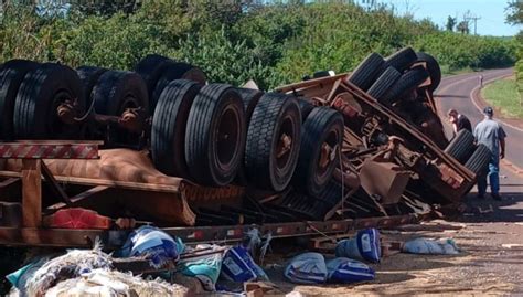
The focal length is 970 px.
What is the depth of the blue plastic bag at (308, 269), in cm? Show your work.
Endpoints: (284, 270), (327, 270)
Physical span ≈ 39.2 cm
Span in pixels = 327 - 284 = 43 px
Distance from the camera = focal length × physical span / span in pixels = 970 × 39.2 / 43 = 884.3 cm
